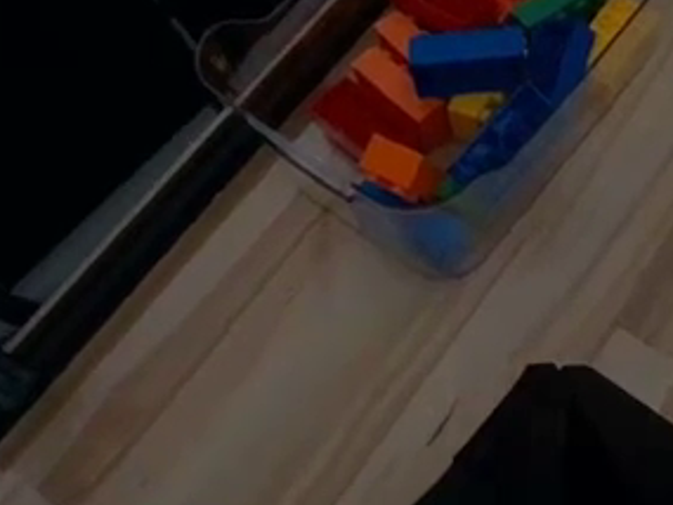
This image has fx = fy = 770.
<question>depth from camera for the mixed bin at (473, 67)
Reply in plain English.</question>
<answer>From where the picture was taken, the mixed bin at (473, 67) is about 17.1 inches away.</answer>
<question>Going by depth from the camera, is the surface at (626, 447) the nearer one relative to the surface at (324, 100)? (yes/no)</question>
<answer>Yes</answer>
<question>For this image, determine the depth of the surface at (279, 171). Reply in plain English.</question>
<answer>The surface at (279, 171) is at a depth of 20.3 inches.</answer>
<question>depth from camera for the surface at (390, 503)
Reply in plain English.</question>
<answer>The surface at (390, 503) sits 15.8 inches from the camera.</answer>
